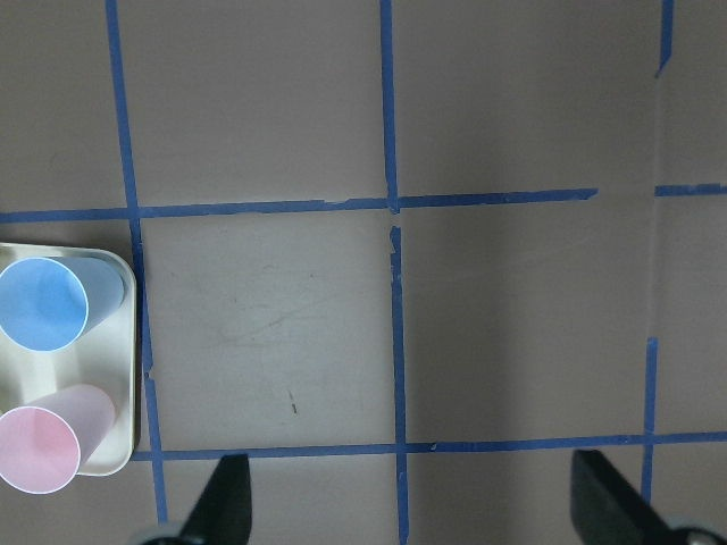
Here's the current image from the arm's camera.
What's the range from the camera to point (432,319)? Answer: 49.8 centimeters.
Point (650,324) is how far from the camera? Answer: 49.7 centimeters.
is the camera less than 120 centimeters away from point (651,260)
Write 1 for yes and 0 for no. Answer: 1
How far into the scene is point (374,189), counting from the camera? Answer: 48.1 centimeters.
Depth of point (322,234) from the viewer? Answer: 48.7 centimeters.
